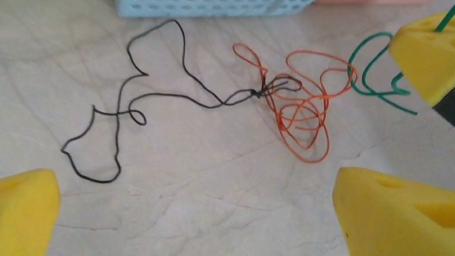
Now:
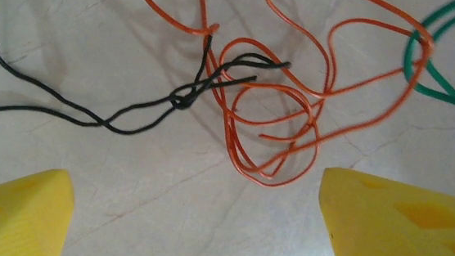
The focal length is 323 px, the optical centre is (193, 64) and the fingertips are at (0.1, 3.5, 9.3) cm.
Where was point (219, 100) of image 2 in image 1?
[272, 109]
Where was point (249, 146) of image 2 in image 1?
[290, 131]
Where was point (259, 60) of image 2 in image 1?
[288, 88]
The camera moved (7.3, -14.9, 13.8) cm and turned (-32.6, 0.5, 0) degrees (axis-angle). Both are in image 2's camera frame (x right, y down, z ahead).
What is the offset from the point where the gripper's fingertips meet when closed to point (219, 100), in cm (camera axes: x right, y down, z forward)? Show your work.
In image 1: (272, 109)
Lens distortion: small
Corrected for the turn = (272, 109) rotated by (32.6, -0.5, 0) degrees = (276, -84)
Shift in y = -84 - 100 = -184 px
Pixels from centre = -84 - 64 = -148 px
Depth = (focal length * move down - pixels from centre * move ahead) / shift = (323 * (-14.9) - (-148) * 13.8) / (-184) = (-4812.7 - (-2042.4)) / (-184) = -2770.3 / (-184) = 15.1 cm
Right of the camera = (x - centre x) * depth / focal length = (219 - 193) * 15.1 / 323 = 1.2 cm
Down from the camera = (y - centre y) * depth / focal length = (100 - 64) * 15.1 / 323 = 1.7 cm
From the fingertips = (right, down, depth) - fingertips = (1.2, 1.7, 15.1) - (0.1, 3.5, 9.3) = (1.1, -1.8, 5.8) cm
Between the fingers? no
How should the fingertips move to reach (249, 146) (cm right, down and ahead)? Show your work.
In image 1: (290, 131)
Lens distortion: small
Corrected for the turn = (290, 131) rotated by (32.6, -0.5, 0) degrees = (291, -59)
Shift in y = -59 - 146 = -205 px
Pixels from centre = -59 - 64 = -123 px
Depth = (focal length * move down - pixels from centre * move ahead) / shift = (323 * (-14.9) - (-123) * 13.8) / (-205) = (-4812.7 - (-1697.4)) / (-205) = -3115.3 / (-205) = 15.2 cm
Right of the camera = (x - centre x) * depth / focal length = (249 - 193) * 15.2 / 323 = 2.6 cm
Down from the camera = (y - centre y) * depth / focal length = (146 - 64) * 15.2 / 323 = 3.9 cm
From the fingertips = (right, down, depth) - fingertips = (2.6, 3.9, 15.2) - (0.1, 3.5, 9.3) = (2.5, 0.4, 5.9) cm
Between the fingers? no
